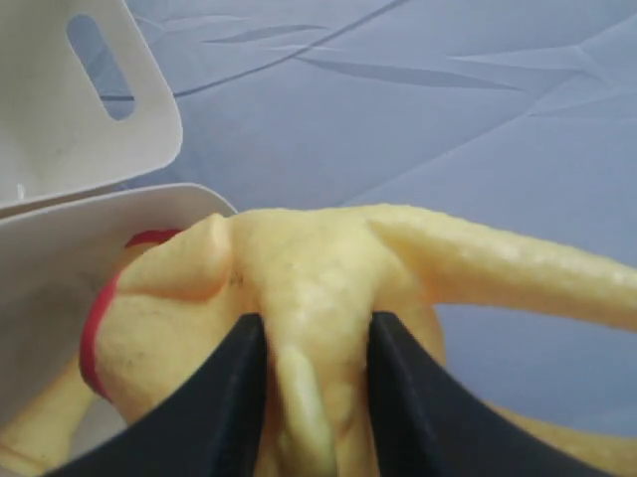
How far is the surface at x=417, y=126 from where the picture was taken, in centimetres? 43.8 cm
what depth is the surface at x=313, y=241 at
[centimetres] 11.7 cm
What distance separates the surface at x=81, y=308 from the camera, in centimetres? 37.1 cm
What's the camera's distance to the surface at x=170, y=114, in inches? 12.8 in
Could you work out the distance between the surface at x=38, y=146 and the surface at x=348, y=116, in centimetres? 25.8 cm
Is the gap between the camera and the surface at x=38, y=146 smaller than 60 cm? yes
